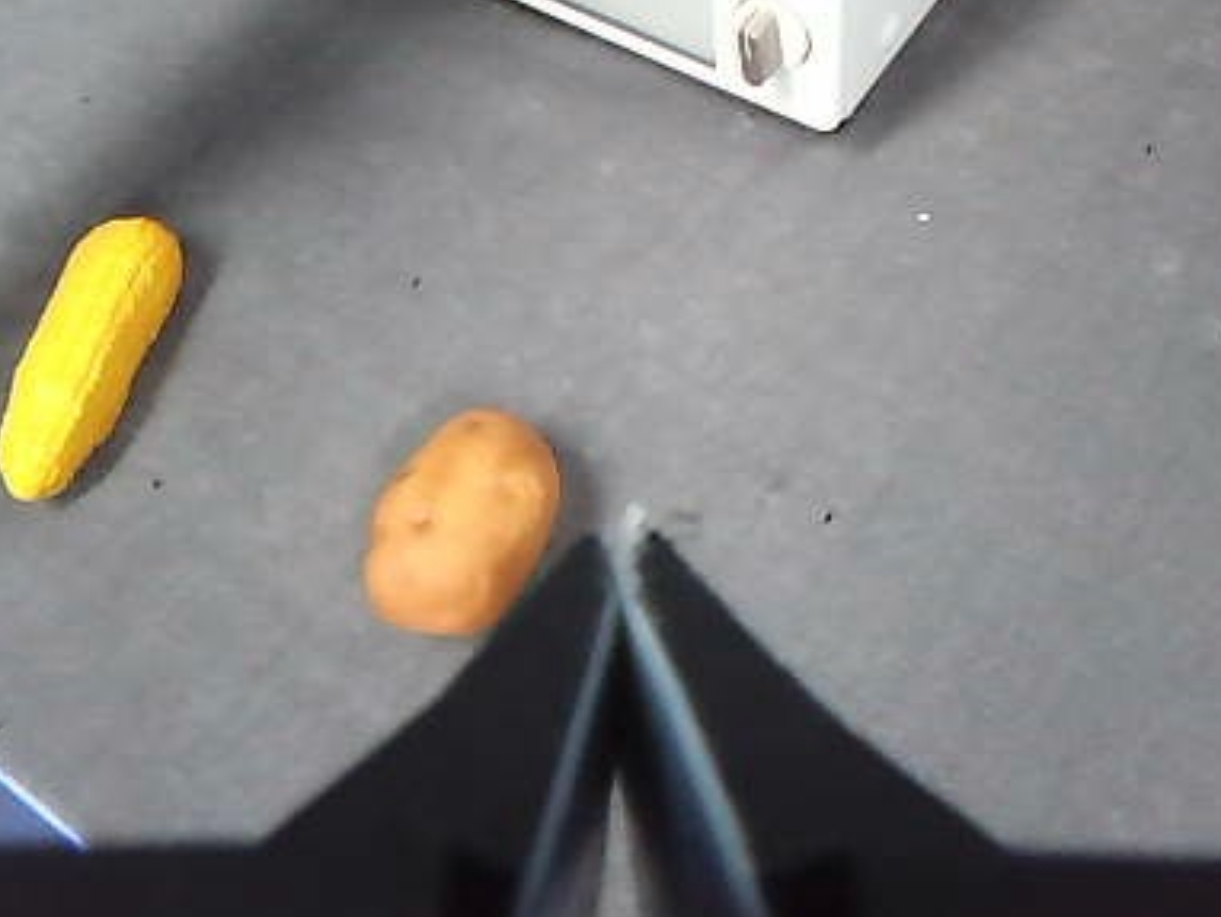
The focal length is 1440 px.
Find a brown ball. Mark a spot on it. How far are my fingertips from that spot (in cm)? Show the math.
Where the fingertips would meet: pixel (625, 567), depth ~ 13.4 cm
Brown ball: pixel (461, 519), depth ~ 52.3 cm
Ahead = object depth - fingertip depth = 52.3 - 13.4 = 38.9 cm
Right of the fingertips ~ -6.0 cm
Down from the fingertips ~ 5.8 cm
Total distance = sqrt(ahead**2 + right**2 + down**2) = sqrt(38.9**2 + (-6.0)**2 + 5.8**2) = 39.8 cm
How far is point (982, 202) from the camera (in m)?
0.650
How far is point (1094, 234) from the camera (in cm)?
63.4
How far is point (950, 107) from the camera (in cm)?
68.2
